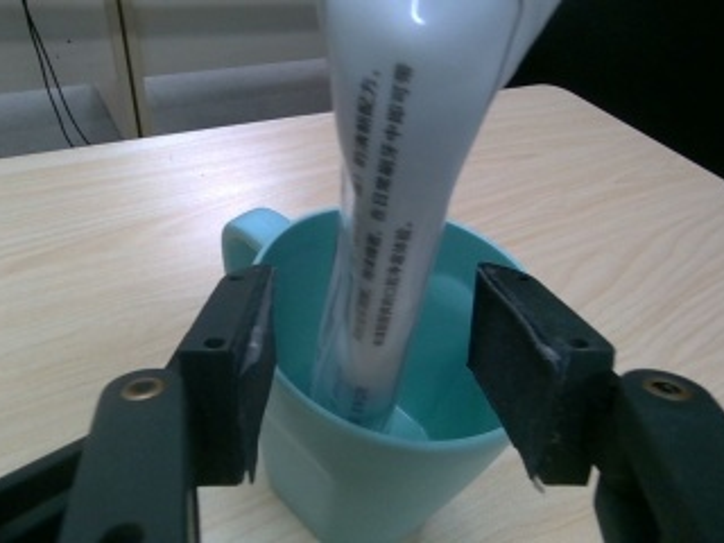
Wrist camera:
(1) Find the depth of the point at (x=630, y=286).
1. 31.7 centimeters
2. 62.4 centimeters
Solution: 1. 31.7 centimeters
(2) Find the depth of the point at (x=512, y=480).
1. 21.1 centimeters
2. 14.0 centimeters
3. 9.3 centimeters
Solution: 1. 21.1 centimeters
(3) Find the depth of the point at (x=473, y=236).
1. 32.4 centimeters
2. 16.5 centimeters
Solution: 2. 16.5 centimeters
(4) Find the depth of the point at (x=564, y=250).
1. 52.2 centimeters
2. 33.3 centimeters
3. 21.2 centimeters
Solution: 2. 33.3 centimeters
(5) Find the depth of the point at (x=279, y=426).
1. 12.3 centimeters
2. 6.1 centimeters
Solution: 1. 12.3 centimeters
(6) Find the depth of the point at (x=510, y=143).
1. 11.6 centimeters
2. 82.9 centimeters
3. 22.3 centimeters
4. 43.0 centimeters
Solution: 4. 43.0 centimeters
